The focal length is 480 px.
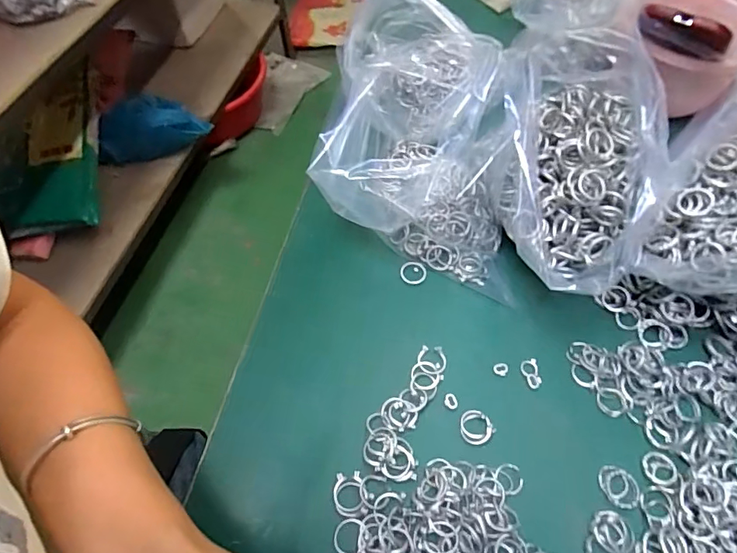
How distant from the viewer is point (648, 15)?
42.0 cm

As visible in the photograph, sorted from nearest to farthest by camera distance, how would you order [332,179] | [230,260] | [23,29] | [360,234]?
[332,179] → [360,234] → [23,29] → [230,260]

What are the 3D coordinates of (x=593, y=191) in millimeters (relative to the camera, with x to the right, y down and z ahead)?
(169, -64, 352)

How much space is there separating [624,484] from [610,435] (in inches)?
1.30

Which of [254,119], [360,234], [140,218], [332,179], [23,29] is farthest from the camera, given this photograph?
[254,119]

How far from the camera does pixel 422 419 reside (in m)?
0.35

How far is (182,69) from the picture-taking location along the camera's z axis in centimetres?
144.4

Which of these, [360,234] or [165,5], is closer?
[360,234]

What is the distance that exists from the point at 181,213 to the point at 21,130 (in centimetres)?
40.5

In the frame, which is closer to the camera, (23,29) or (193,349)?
(23,29)

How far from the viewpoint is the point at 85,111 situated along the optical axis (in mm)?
1128

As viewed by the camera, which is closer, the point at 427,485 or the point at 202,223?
the point at 427,485

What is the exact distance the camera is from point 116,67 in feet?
4.32

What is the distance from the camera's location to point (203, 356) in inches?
46.64

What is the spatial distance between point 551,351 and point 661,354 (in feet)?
0.28

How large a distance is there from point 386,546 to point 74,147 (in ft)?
3.70

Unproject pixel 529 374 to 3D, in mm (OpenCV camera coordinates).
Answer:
(124, 76, 364)

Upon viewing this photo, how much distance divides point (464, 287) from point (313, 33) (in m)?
1.74

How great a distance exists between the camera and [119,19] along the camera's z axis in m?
1.42

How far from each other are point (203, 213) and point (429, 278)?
112.7 centimetres

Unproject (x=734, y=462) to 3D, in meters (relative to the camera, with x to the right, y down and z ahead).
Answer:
(0.250, 0.127, 0.318)

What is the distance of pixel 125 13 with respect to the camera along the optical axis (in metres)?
1.42

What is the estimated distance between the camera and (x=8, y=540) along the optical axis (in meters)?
0.20
